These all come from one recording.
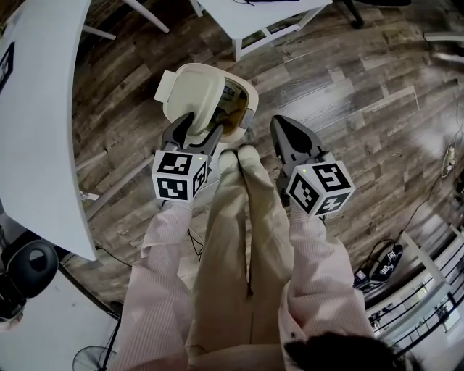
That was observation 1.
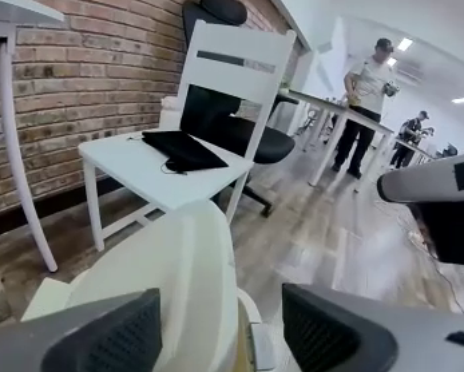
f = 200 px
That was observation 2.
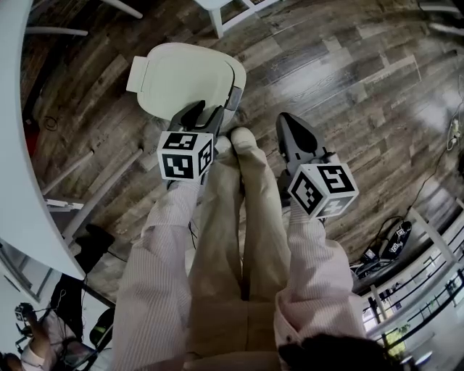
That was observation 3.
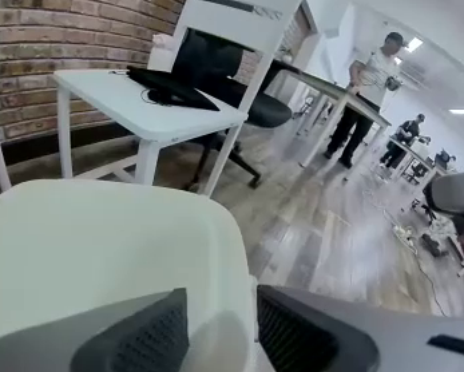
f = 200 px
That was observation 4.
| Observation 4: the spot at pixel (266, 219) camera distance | 36.9 in |
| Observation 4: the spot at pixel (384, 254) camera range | 45.2 in |
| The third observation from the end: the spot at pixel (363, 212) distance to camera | 64.3 in |
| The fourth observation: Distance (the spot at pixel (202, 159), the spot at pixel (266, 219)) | 15.9 in |
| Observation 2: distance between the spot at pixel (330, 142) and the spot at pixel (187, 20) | 53.7 in |
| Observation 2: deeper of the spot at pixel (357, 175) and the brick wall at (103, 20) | the spot at pixel (357, 175) |
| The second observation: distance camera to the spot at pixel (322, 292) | 3.7 in |
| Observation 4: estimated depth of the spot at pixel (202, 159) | 34.7 in |
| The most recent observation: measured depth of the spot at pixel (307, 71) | 100.6 in |
